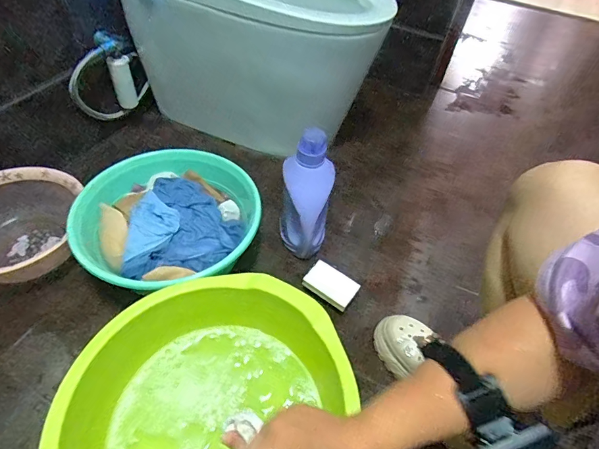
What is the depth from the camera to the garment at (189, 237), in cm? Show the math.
Edge pixels: (127, 230), (245, 229)
Actual size parallel to the image plane ≈ 26.7 cm
Size in the image = √((245 − 127)² + (230 − 229)²) = 118 px
Focal length ≈ 370 px
Distance from the camera = focal length × actual size ÷ size in the image = 370 × 26.7 ÷ 118 = 83.7 cm
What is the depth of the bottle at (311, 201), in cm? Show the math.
Edge pixels: (311, 127), (304, 259)
Actual size parallel to the image plane ≈ 29.2 cm
Size in the image = √((311 − 304)² + (259 − 127)²) = 132 px
Distance from the camera = focal length × actual size ÷ size in the image = 370 × 29.2 ÷ 132 = 81.8 cm
